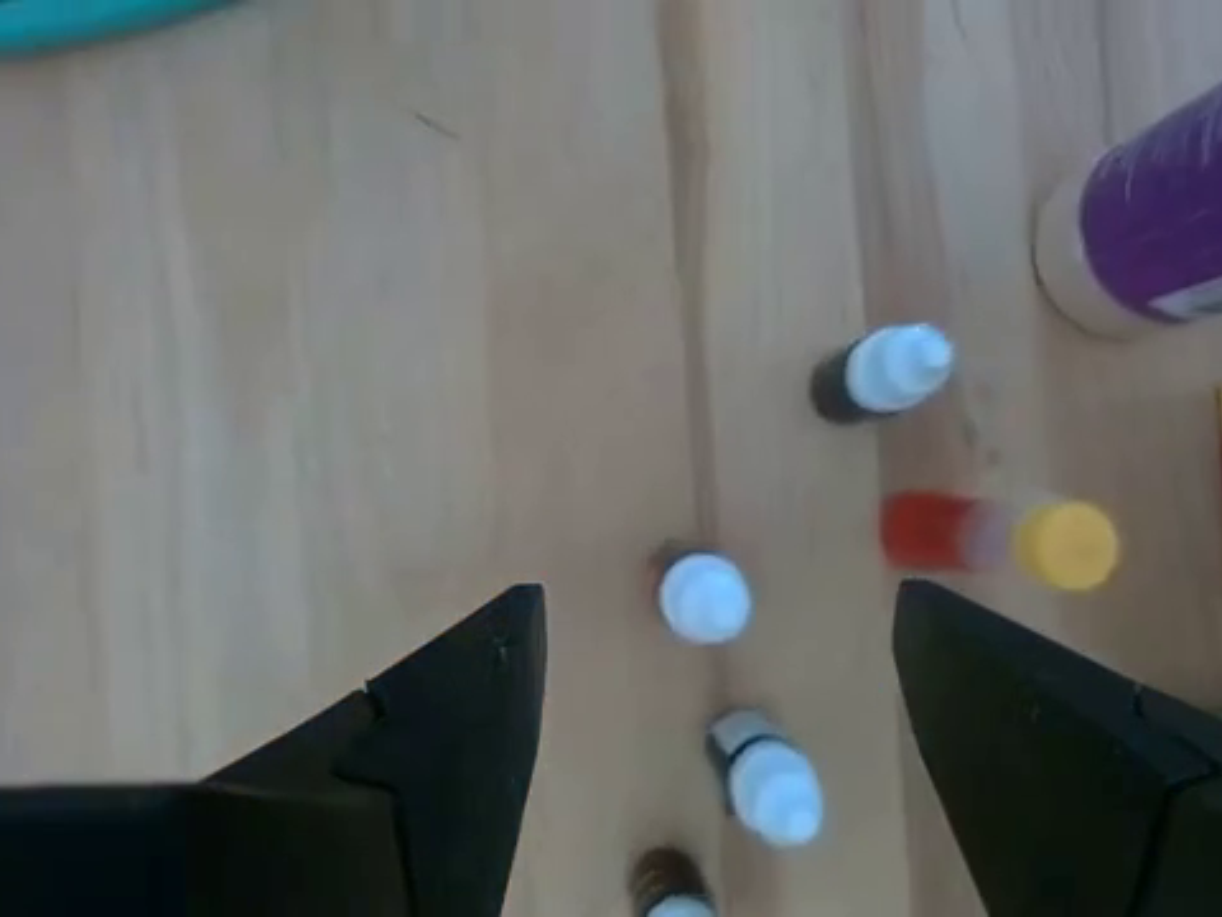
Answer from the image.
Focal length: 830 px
Which side of the yellow cap at (1067, 543), left or right in the image, would need padding to protect it from a sideways knock against the round white cap at (703, 597)? left
Sweeping your eyes across this photo in one direction, from which side, left or right, should you start so that the round white cap at (703, 597) is seen before the yellow cap at (1067, 543)? left
For someone standing behind the camera and looking the same way, is the tiny white-capped bottle at (879, 378) to their right or left? right
